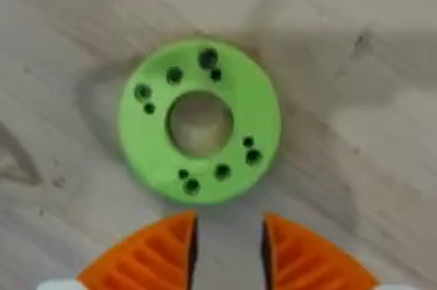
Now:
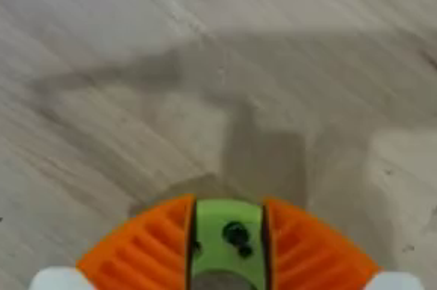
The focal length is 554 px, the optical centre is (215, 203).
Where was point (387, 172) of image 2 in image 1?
[320, 13]
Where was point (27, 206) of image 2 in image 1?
[48, 59]
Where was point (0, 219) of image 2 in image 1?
[27, 72]
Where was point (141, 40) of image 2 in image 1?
out of view
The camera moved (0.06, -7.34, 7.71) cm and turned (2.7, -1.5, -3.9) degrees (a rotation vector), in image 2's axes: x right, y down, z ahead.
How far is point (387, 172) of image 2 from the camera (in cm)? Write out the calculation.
Match in image 1: (320, 13)
Lens distortion: small
Without the rotation = (320, 13) rotated by (-2.7, 1.5, 3.9) degrees = (345, 49)
Shift in y = 49 - 172 = -123 px
Pixels from centre = 49 - 203 = -154 px
Depth = (focal length × move down - pixels from centre × move ahead) / shift = (554 × (-7.34) - (-154) × 7.71) / (-123) = (-4066.36 - (-1187.34)) / (-123) = -2879.02 / (-123) = 23.4 cm
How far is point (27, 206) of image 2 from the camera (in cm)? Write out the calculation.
Match in image 1: (48, 59)
Lens distortion: small
Without the rotation = (48, 59) rotated by (-2.7, 1.5, 3.9) degrees = (75, 77)
Shift in y = 77 - 206 = -129 px
Pixels from centre = 77 - 203 = -126 px
Depth = (focal length × move down - pixels from centre × move ahead) / shift = (554 × (-7.34) - (-126) × 7.71) / (-129) = (-4066.36 - (-971.46)) / (-129) = -3094.9 / (-129) = 24.0 cm
